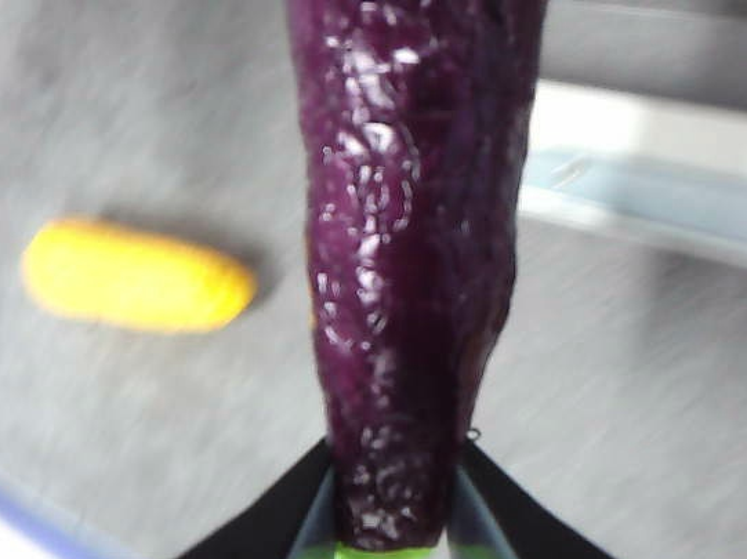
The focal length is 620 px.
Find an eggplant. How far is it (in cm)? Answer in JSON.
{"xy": [417, 89], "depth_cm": 7.6}
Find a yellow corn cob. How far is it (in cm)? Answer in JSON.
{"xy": [89, 268], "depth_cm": 30.7}
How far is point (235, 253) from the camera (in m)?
0.323
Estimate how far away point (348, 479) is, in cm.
10.9
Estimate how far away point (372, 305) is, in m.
0.091
